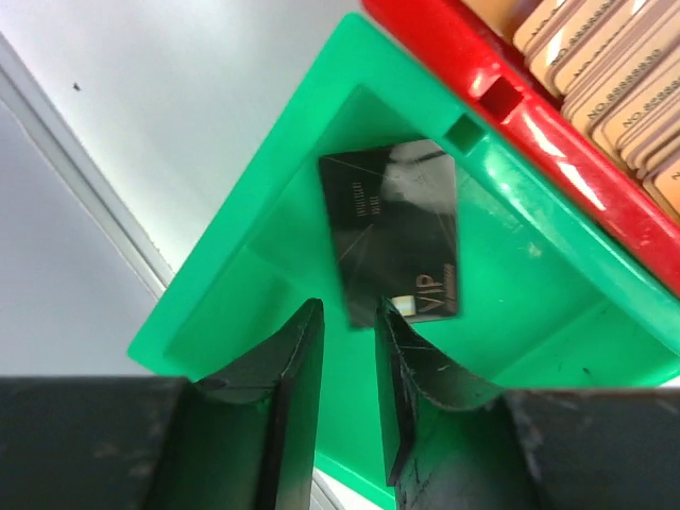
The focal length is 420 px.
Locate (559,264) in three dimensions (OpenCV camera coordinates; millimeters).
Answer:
(95, 4, 182)

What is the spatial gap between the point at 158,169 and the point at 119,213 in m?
0.036

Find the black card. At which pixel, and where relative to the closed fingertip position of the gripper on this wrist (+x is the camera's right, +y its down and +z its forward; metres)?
(393, 227), offset (0.020, -0.031, 0.033)

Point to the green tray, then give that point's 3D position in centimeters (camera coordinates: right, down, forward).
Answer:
(228, 227), at (-3.1, -0.7, 10.9)

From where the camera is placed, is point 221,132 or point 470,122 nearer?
point 470,122

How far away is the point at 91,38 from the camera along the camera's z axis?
0.167 meters

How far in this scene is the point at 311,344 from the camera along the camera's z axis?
0.107 meters

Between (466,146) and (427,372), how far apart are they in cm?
4.9

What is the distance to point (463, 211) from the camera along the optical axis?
17.9 cm

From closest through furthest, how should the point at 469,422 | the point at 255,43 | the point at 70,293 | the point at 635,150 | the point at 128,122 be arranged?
1. the point at 469,422
2. the point at 635,150
3. the point at 255,43
4. the point at 128,122
5. the point at 70,293

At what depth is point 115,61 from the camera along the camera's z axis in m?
0.171

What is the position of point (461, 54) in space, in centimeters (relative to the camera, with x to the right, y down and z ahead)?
(2.3, -4.0, 8.2)

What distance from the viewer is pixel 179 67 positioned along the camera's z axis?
169 mm

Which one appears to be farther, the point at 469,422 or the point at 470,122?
the point at 470,122

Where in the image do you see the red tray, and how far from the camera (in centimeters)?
(510,96), 8.4 centimeters

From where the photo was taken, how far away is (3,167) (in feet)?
0.659

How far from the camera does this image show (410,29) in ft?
0.264

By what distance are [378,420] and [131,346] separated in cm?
10.3

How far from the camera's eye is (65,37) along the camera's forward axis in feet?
0.553

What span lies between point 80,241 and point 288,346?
17.9cm
